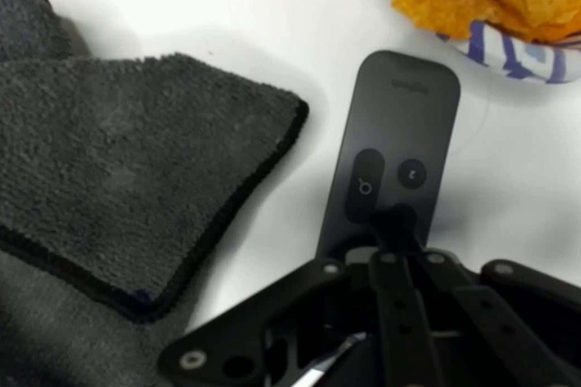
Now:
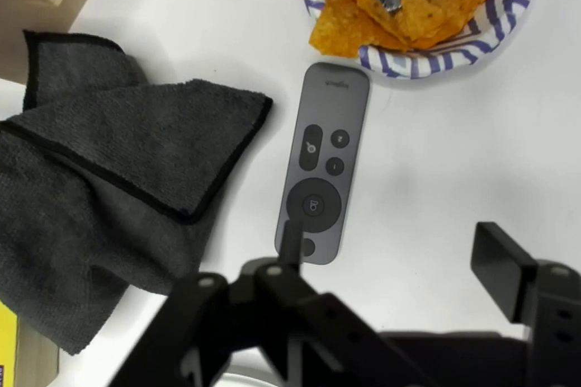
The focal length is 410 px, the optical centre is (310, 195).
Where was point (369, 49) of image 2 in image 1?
[486, 28]
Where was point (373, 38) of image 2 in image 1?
[491, 11]
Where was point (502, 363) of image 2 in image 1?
on the gripper
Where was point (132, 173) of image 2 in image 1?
[42, 224]
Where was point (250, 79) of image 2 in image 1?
[269, 71]
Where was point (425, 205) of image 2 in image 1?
hidden
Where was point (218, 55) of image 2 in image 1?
[218, 29]
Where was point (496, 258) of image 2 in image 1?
on the gripper
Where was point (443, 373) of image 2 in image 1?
on the gripper
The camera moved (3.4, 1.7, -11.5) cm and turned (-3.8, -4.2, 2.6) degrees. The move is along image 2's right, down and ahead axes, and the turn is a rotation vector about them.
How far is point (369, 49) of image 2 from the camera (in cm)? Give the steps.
Same point in image 1: (486, 28)
Lens distortion: small
With the camera's turn undone = (486, 28) rotated by (3.8, 4.2, -2.6) degrees = (520, -20)
Disparity in x = 520 − 369 = 151 px
Pixels from centre = 520 − 310 = 210 px
Depth = (focal length × move right − pixels from centre × move ahead) ÷ disparity = (410 × 3.4 − 210 × (-11.5)) ÷ 151 = (1394 − (-2415)) ÷ 151 = 3809 ÷ 151 = 25.2 cm
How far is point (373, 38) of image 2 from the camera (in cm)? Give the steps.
Same point in image 1: (491, 11)
Lens distortion: small
With the camera's turn undone = (491, 11) rotated by (3.8, 4.2, -2.6) degrees = (525, -40)
Disparity in x = 525 − 373 = 152 px
Pixels from centre = 525 − 310 = 215 px
Depth = (focal length × move right − pixels from centre × move ahead) ÷ disparity = (410 × 3.4 − 215 × (-11.5)) ÷ 152 = (1394 − (-2472.5)) ÷ 152 = 3866.5 ÷ 152 = 25.4 cm
